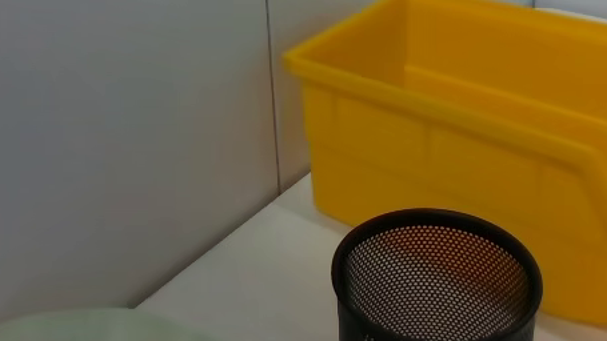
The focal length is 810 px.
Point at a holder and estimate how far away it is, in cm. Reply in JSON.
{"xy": [436, 304], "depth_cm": 38.5}
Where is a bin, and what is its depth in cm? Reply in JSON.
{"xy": [490, 144], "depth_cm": 41.0}
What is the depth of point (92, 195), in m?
0.425
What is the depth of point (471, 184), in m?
0.431
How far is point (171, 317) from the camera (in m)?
0.462
